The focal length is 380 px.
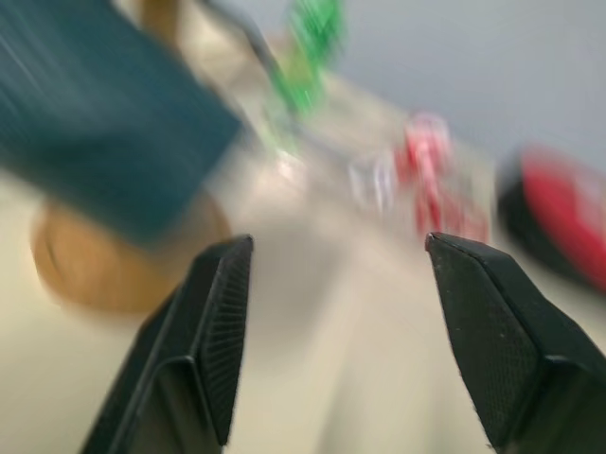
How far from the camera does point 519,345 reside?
61mm

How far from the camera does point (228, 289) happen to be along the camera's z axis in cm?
7.4

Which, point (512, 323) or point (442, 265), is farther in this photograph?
point (442, 265)

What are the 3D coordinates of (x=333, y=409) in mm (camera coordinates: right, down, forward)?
(20, 103, 209)

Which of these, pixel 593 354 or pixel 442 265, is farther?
pixel 442 265

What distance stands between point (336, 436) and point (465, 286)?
6.15 inches

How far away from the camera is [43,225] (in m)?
0.250

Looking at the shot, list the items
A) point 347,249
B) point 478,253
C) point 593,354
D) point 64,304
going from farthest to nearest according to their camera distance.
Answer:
point 347,249, point 64,304, point 478,253, point 593,354

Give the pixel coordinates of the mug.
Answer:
[105, 124]

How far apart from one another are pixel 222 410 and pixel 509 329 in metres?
0.053

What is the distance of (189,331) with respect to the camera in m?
0.061

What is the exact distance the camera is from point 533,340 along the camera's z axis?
0.059 meters

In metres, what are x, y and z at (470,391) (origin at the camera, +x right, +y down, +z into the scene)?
(0.036, 0.035, 0.078)

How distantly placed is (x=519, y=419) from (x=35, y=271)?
0.260 meters

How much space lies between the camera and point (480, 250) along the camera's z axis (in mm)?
81

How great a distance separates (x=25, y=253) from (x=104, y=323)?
75mm

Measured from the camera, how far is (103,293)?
222 millimetres

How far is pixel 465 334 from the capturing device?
80 millimetres
